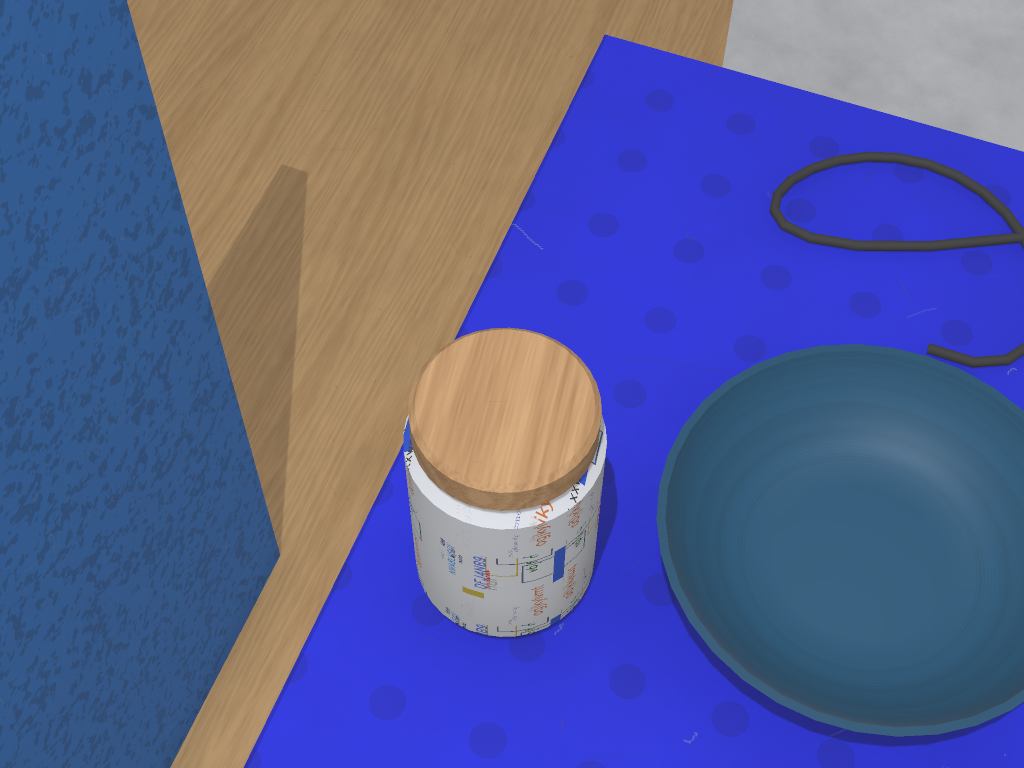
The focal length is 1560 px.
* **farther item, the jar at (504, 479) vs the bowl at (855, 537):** The bowl.
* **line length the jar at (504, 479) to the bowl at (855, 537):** 163 mm.
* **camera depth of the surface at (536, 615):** 515 mm.
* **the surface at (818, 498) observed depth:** 556 mm.
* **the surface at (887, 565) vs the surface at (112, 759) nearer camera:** The surface at (887, 565).
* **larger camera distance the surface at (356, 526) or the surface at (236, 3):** The surface at (236, 3).
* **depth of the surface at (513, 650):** 529 mm.
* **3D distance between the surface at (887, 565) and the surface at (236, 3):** 1349 mm.
